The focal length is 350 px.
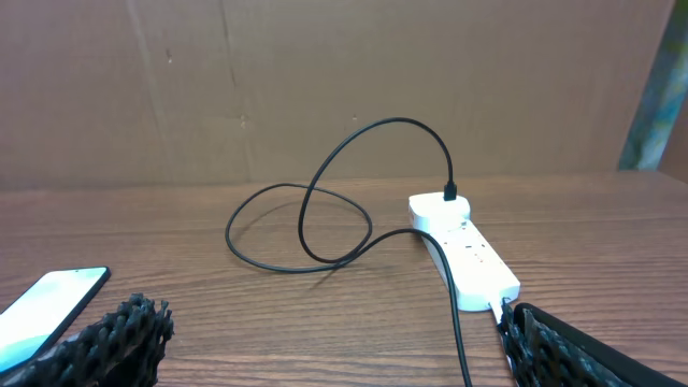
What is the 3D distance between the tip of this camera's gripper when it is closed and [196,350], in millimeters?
269

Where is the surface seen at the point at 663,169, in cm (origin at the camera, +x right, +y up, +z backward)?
(55.6, 3.9, -59.6)

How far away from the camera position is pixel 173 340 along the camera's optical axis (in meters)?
0.319

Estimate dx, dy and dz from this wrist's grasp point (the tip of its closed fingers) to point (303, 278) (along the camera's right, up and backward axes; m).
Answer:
(-0.041, -0.062, -0.293)

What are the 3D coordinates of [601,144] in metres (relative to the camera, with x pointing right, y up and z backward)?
(0.448, 0.082, -0.596)

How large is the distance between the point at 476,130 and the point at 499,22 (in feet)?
0.548

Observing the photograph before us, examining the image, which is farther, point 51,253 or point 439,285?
point 51,253

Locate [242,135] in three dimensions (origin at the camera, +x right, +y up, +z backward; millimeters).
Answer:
(-171, 98, -606)

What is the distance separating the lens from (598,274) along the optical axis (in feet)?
1.217

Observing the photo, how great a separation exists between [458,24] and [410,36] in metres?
0.073

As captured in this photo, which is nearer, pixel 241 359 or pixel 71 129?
pixel 241 359

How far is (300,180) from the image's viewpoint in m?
0.639

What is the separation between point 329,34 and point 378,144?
19.3 cm

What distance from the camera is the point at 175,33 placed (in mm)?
537

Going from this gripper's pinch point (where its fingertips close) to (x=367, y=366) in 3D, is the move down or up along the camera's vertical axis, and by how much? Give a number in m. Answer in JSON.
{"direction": "down", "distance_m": 0.108}

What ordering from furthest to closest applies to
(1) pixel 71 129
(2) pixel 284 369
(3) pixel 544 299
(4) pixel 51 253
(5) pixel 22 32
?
1. (1) pixel 71 129
2. (5) pixel 22 32
3. (4) pixel 51 253
4. (3) pixel 544 299
5. (2) pixel 284 369

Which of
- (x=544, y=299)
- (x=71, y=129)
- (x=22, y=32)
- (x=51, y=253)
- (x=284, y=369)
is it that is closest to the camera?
(x=284, y=369)

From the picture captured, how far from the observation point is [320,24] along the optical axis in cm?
52.6

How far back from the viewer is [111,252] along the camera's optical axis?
454mm

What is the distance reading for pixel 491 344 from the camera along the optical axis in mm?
298

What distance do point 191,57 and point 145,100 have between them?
0.114m

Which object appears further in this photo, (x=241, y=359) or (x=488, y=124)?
(x=488, y=124)

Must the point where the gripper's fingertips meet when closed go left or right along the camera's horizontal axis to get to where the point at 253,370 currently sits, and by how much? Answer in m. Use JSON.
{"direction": "left", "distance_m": 0.073}

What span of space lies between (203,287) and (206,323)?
0.185 ft

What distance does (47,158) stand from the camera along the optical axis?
2.088 feet

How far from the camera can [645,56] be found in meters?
0.535

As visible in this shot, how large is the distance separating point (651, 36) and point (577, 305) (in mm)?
461
